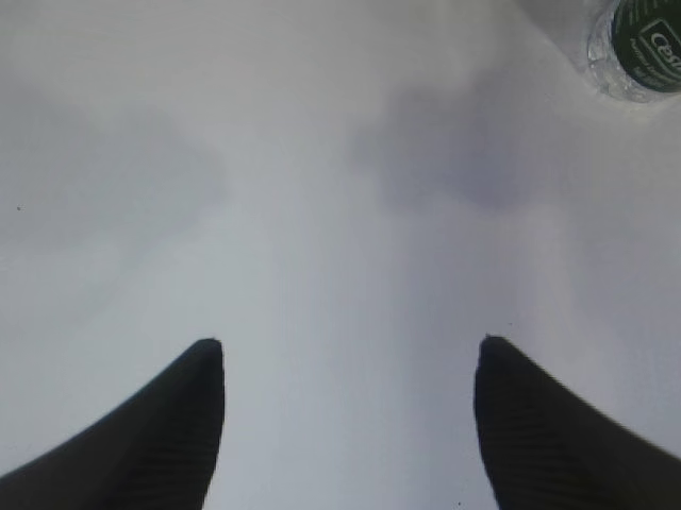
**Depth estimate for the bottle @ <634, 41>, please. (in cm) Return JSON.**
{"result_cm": 25.0}

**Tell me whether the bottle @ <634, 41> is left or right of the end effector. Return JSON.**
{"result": "right"}

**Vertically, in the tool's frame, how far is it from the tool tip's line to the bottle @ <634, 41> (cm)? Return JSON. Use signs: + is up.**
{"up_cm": 7.0}

